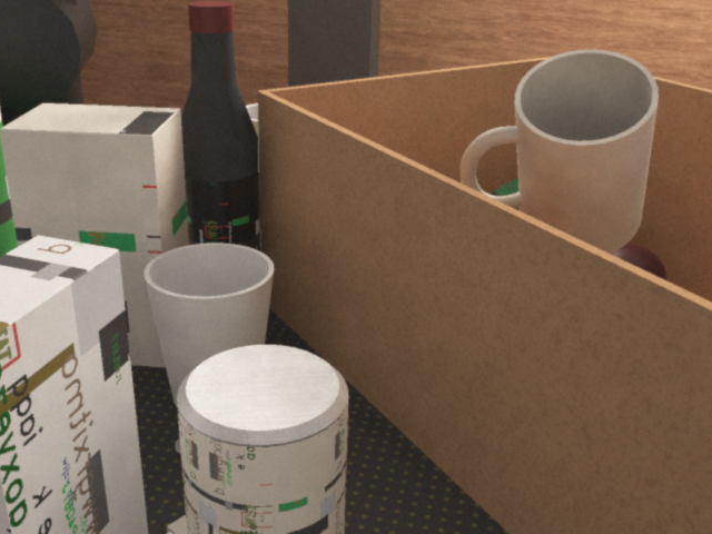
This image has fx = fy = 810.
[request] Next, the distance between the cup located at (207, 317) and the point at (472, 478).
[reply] 6.8 inches.
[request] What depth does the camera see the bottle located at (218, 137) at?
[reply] 21.9 inches.
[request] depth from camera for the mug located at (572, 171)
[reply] 18.4 inches.
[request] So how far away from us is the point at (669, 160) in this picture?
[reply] 25.7 inches.
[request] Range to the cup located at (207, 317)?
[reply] 18.3 inches.
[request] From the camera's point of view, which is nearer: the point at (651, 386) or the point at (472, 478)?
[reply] The point at (651, 386).
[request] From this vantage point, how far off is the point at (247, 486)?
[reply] 12.9 inches.
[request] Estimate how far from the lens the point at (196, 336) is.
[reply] 18.6 inches.
